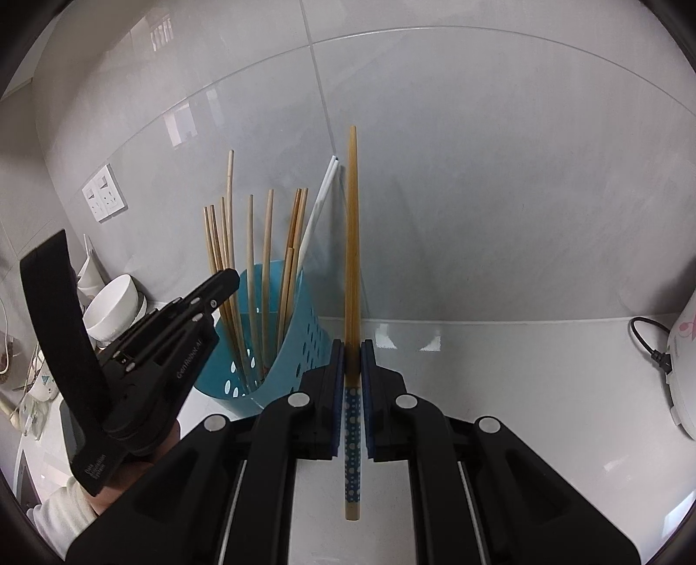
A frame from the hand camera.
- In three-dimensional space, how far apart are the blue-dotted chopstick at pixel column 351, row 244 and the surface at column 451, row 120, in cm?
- 14.7 centimetres.
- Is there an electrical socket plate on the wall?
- Yes, on the left.
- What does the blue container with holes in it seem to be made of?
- Plastic
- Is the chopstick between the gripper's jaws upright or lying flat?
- It is upright, with its plain tapered end pointing up.
